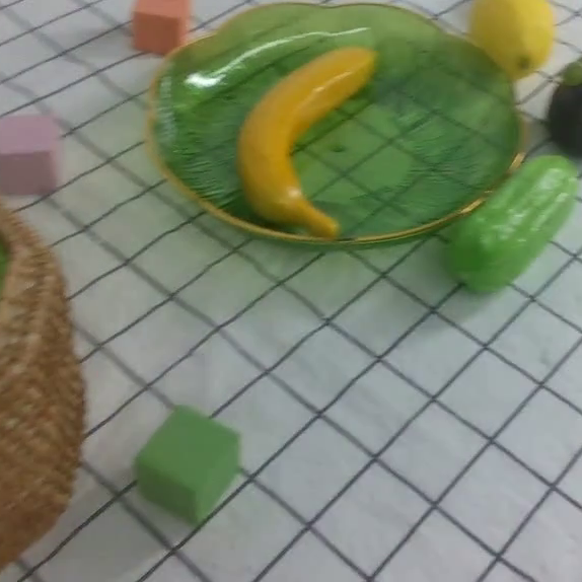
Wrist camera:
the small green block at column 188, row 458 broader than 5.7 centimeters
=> No
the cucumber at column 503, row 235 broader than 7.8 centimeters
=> No
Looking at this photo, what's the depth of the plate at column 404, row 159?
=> About 63.6 centimeters
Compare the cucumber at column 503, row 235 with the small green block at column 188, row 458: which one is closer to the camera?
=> The small green block
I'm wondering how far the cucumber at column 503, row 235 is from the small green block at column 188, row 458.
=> About 21.7 centimeters
